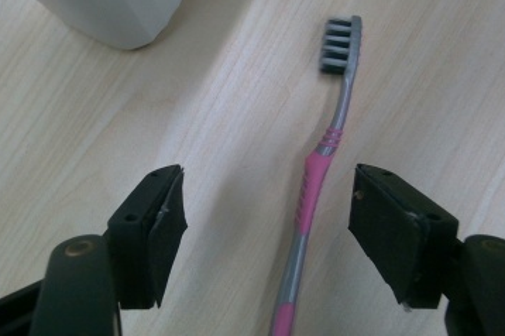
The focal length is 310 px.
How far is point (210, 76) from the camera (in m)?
0.155
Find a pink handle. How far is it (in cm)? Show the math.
Pixel: (318, 163)
Edge pixels: (298, 226), (320, 156)
Apparent span = sqrt((320 - 298)**2 + (226 - 156)**2) = 73 px
Physical span ~ 3.4 cm
Depth = focal length * physical span / apparent span = 310 * 3.4 / 73 = 14.4 cm
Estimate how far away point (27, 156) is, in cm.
15.6
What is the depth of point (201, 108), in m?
0.155
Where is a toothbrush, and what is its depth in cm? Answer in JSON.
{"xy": [339, 58], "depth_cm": 14.9}
